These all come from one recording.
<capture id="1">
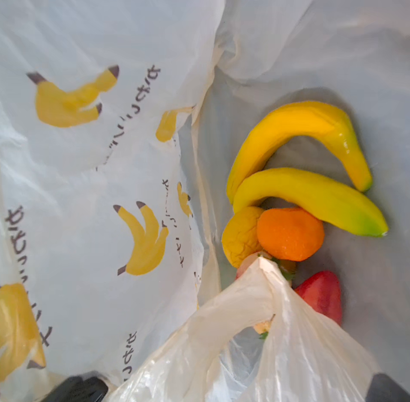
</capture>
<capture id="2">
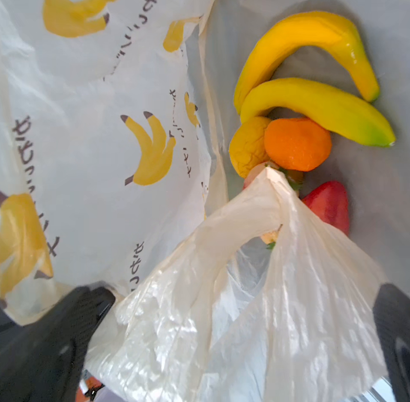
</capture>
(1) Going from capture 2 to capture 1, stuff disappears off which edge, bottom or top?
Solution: bottom
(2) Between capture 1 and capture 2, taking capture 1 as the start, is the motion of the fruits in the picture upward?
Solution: yes
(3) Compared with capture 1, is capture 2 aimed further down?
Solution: yes
